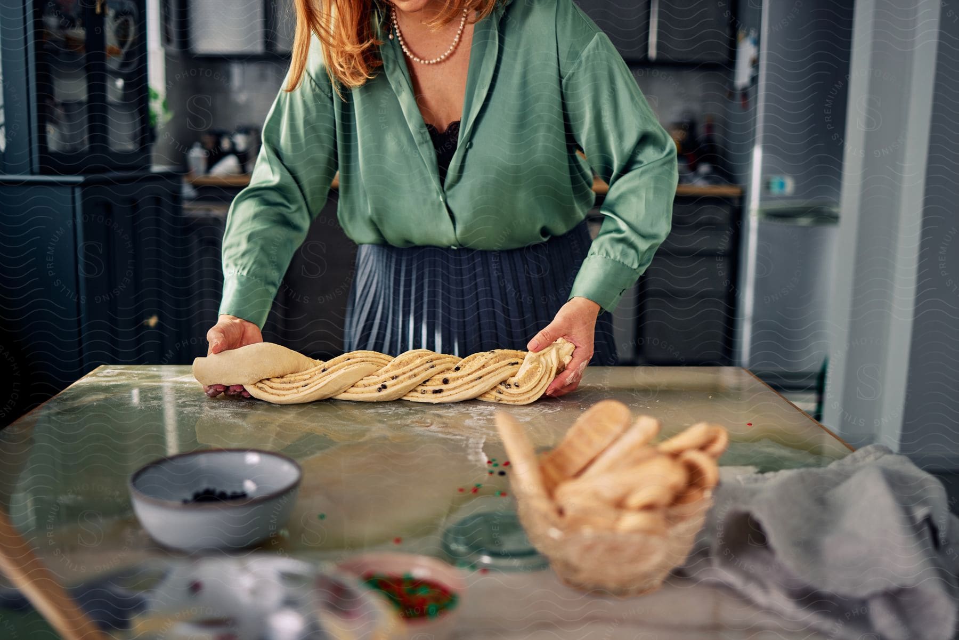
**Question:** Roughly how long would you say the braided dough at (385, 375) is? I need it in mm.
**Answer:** 431

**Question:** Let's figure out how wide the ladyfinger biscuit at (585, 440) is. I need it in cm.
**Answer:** 3.3

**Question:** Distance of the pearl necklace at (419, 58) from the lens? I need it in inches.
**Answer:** 64.8

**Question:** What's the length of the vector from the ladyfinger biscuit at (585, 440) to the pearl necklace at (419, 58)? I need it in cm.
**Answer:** 80.3

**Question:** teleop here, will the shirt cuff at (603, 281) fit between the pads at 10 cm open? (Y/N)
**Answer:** Y

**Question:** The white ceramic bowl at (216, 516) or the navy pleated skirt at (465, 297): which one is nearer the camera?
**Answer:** white ceramic bowl

